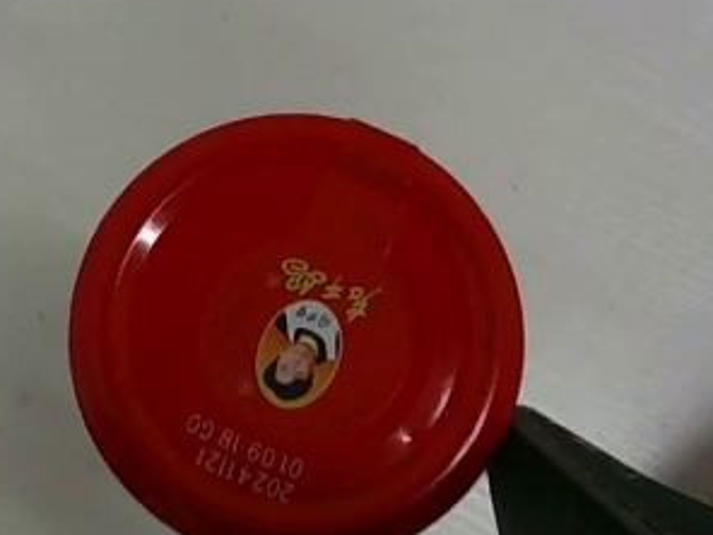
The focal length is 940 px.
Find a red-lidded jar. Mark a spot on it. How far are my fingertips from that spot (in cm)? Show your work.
Where the fingertips would meet: at (229, 429), depth ≈ 14.9 cm
Red-lidded jar: at (295, 328), depth ≈ 13.1 cm
Forward = object depth - fingertip depth = 13.1 - 14.9 = -1.8 cm
Right of the fingertips ≈ 1.0 cm
Down from the fingertips ≈ -1.6 cm
Distance = sqrt(forward^2 + right^2 + down^2) = sqrt((-1.8)^2 + 1.0^2 + (-1.6)^2) = 2.6 cm
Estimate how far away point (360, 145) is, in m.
0.135
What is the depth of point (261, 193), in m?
0.133
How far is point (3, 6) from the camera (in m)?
0.278
